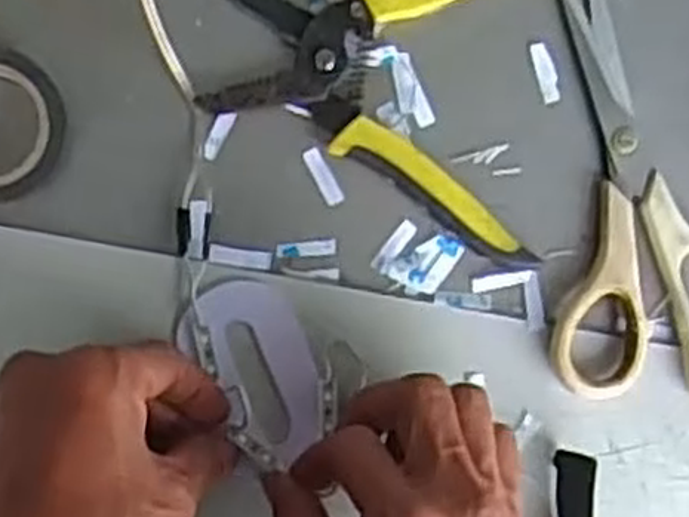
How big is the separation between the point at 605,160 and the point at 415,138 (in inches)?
3.25

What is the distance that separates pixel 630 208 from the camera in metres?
0.478

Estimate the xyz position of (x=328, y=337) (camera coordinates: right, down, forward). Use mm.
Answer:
(-7, 33, 469)

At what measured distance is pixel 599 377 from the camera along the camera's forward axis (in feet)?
1.580

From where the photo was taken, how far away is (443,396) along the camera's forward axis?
42.5 cm

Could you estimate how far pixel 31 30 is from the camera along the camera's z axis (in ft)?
1.494

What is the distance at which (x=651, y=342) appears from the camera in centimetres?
49.0

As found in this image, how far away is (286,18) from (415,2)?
2.09 inches

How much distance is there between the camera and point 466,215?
46.8 centimetres

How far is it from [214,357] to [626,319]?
0.587 feet

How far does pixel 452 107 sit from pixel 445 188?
0.037 m

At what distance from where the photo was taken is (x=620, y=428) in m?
0.489

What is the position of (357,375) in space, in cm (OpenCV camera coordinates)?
(0.5, 4.9, 46.6)

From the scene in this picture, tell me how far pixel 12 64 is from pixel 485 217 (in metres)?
0.201

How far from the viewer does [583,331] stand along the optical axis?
492mm

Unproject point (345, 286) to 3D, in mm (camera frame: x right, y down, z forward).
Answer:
(0, 12, 473)

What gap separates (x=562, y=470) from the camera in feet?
1.578

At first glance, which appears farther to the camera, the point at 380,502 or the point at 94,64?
the point at 94,64

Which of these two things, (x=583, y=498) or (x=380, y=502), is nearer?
(x=380, y=502)

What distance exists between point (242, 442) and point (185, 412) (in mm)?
29

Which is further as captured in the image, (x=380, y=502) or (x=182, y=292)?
(x=182, y=292)
